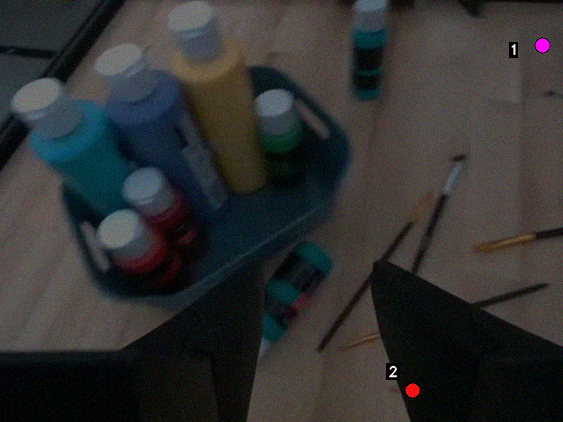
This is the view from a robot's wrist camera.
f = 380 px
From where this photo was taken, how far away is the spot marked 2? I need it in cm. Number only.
8.1

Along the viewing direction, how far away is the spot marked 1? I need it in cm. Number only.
40.6

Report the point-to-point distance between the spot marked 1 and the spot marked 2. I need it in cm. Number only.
46.8

